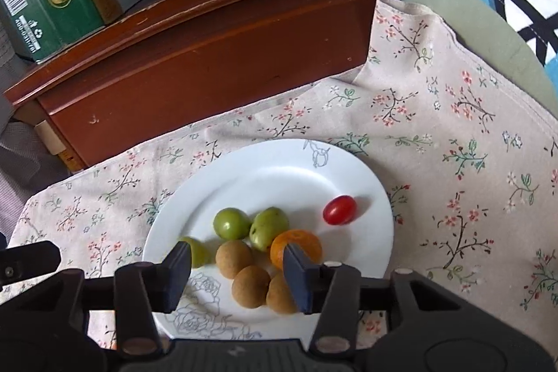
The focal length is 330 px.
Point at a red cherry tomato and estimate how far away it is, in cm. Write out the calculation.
Position in the image: (341, 211)
Edge pixels: (323, 219), (356, 203)
Apparent size = √((356 - 323)² + (219 - 203)²) = 37 px
True size ≈ 2.7 cm
Depth = focal length · true size / apparent size = 330 · 2.7 / 37 = 24.1 cm
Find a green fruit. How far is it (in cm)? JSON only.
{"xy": [231, 223], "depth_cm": 24.7}
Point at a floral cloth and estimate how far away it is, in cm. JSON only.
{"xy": [485, 183], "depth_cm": 20.6}
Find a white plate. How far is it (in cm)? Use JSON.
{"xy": [295, 175], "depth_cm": 29.0}
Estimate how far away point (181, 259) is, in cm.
11.6
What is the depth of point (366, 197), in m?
0.237
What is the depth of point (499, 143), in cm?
18.8
